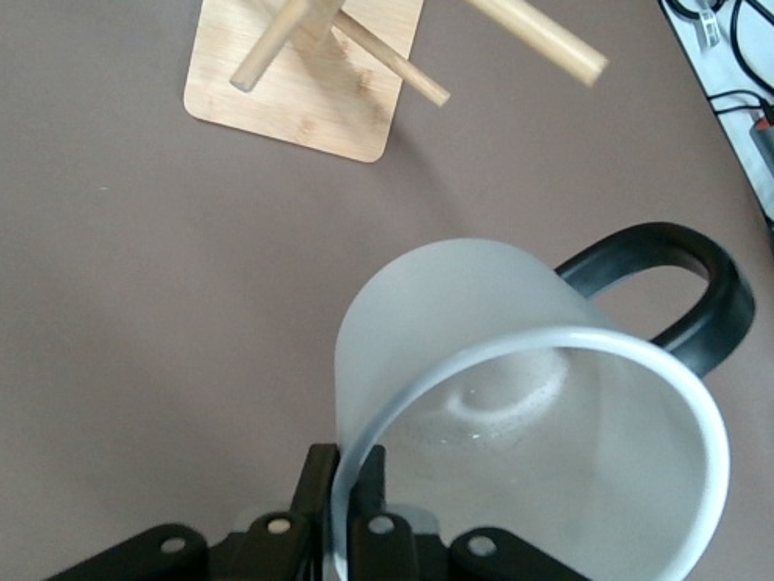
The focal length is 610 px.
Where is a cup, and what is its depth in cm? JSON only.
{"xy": [525, 417], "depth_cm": 21.5}
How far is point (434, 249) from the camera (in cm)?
18.4
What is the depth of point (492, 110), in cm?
51.2
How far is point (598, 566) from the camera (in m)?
0.166
